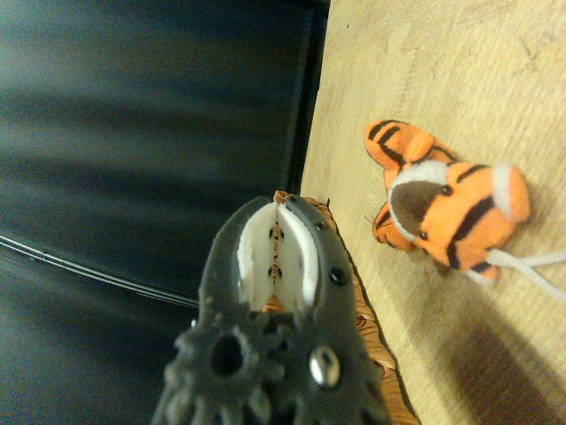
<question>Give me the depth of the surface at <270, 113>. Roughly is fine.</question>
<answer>It's about 48 centimeters away.</answer>
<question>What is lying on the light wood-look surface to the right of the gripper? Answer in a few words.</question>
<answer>an orange tiger toy</answer>
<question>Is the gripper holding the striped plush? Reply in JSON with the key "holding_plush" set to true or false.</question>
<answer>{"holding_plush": false}</answer>
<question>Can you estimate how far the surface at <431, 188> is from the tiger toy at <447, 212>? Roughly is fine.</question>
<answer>~1 centimeter</answer>
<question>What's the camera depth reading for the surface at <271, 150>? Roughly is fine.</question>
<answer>Around 49 centimeters.</answer>
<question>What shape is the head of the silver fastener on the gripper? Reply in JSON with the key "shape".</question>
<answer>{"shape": "round"}</answer>
